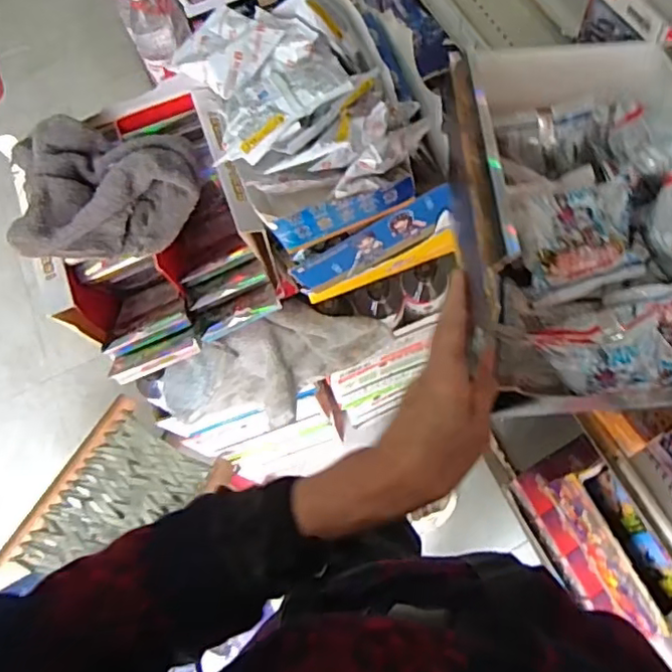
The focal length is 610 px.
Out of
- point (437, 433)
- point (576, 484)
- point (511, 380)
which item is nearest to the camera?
point (437, 433)

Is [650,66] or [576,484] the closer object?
[650,66]

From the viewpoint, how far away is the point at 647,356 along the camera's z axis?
0.341 m

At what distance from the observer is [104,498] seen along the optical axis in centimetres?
111.2

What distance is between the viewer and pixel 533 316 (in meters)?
0.393

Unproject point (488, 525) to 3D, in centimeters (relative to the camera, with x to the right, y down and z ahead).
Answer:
(32.0, 38.0, 125.5)

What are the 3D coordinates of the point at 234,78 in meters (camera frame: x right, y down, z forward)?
(-0.096, -0.257, 0.600)

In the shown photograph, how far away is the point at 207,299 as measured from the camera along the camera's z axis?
2.311ft

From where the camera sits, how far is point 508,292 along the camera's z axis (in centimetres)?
40.7

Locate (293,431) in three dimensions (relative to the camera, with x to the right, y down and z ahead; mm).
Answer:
(-69, 168, 1161)

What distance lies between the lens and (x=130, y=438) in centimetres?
114.4

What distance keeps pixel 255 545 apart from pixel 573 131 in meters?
0.380

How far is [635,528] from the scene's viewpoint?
913 millimetres

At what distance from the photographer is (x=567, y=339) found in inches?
14.03

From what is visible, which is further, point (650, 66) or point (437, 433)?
point (650, 66)

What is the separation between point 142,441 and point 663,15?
1.009 meters

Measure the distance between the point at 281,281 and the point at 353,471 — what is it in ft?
1.343

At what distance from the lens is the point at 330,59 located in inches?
24.09

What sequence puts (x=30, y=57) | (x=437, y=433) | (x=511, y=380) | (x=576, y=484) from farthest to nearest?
(x=30, y=57) > (x=576, y=484) > (x=511, y=380) > (x=437, y=433)

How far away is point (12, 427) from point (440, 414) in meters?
1.404

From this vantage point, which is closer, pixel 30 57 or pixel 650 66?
pixel 650 66

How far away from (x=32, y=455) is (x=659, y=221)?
4.771 feet

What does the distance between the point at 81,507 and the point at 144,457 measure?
0.121 m
